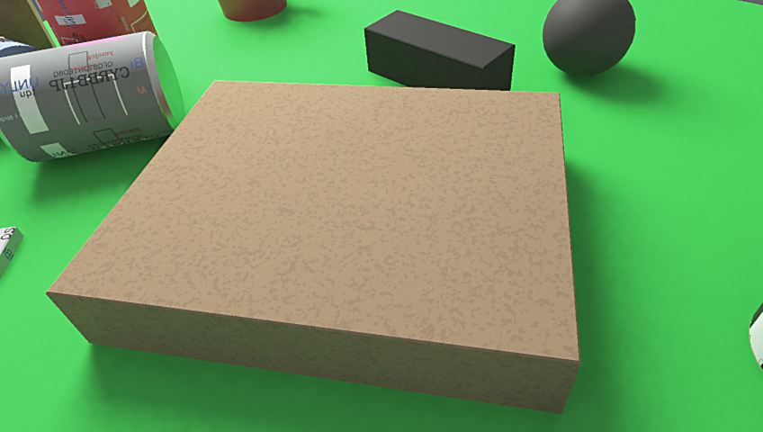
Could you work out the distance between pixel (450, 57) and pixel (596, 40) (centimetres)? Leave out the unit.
10
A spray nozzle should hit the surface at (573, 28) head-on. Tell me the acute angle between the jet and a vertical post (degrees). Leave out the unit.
64
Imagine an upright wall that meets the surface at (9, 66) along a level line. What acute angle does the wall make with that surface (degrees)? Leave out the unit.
80
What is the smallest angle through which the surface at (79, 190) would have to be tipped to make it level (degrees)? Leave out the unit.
0
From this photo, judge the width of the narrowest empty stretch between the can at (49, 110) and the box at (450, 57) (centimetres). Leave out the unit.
15
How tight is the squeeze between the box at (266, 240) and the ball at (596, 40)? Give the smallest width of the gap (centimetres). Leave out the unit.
8
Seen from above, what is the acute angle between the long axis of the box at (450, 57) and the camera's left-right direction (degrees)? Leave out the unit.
42
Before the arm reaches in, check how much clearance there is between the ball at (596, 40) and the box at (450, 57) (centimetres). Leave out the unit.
3
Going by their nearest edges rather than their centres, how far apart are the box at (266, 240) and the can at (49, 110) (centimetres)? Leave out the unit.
3
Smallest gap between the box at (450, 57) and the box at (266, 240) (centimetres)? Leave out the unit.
4
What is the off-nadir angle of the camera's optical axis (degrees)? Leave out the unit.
45
